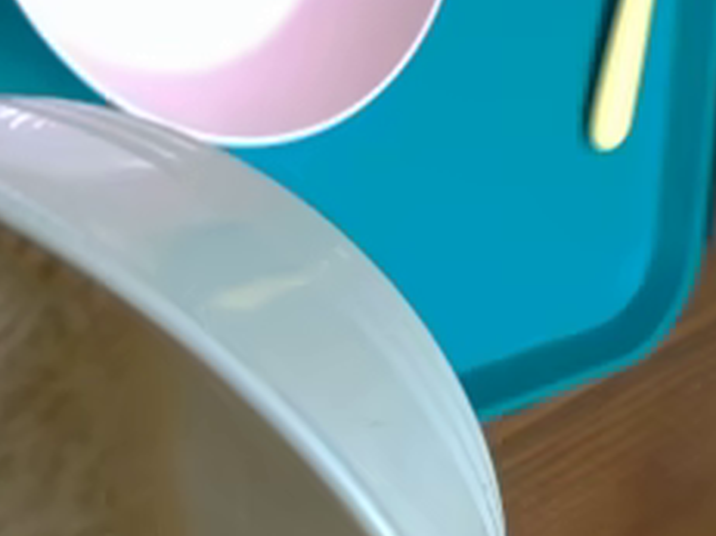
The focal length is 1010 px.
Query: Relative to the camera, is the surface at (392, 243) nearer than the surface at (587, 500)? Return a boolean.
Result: true
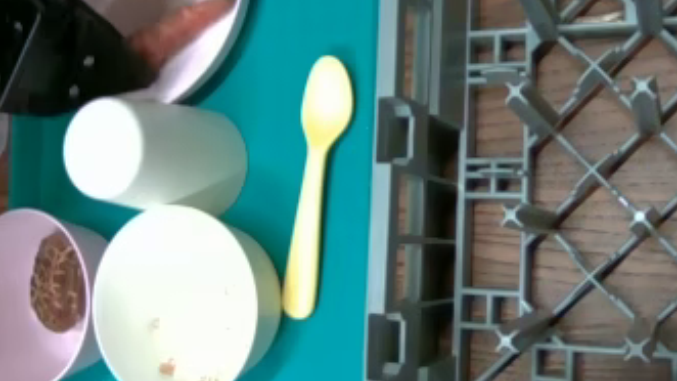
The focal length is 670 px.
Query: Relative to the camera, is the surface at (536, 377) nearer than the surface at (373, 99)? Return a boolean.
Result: true
